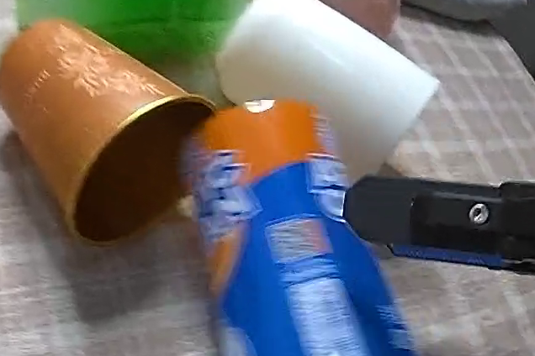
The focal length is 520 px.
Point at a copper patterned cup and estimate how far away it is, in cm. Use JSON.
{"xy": [99, 123], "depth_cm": 16.9}
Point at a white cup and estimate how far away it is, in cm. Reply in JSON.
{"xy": [291, 47], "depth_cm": 22.1}
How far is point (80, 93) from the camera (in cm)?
17.6
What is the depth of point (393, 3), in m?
0.277
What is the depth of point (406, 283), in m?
0.245
